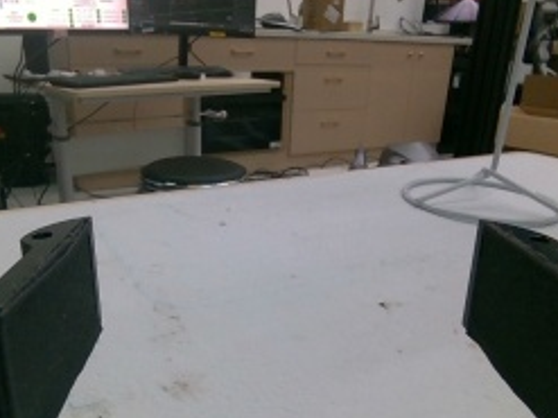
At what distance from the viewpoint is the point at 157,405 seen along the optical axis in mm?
190

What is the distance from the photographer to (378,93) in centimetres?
264.5

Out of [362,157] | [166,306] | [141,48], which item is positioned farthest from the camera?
[362,157]

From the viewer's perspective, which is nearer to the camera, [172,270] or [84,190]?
[172,270]

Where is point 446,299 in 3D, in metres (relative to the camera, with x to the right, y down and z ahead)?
(0.096, 0.053, 0.291)

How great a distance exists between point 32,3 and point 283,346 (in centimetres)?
162.7

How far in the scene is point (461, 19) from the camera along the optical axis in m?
3.079

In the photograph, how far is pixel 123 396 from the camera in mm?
193

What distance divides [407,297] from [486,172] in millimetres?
310

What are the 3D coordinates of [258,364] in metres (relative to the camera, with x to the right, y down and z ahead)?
(-0.010, 0.071, 0.221)

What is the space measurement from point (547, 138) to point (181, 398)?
1741 millimetres

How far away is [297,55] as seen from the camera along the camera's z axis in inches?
91.06

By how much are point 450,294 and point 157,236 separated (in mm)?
202

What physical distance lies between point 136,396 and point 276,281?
12.4 cm

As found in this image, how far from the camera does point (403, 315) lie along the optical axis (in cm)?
27.1

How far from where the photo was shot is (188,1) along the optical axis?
6.089ft

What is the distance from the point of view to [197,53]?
2.071 m

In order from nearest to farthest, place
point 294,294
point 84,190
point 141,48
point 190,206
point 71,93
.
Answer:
point 294,294, point 190,206, point 71,93, point 84,190, point 141,48

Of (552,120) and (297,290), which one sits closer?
(297,290)

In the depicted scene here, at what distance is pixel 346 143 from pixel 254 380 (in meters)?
2.483

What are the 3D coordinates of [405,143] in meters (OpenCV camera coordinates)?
(0.704, -0.367, 2.851)

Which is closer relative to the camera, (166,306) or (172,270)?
(166,306)

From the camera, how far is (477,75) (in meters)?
2.164
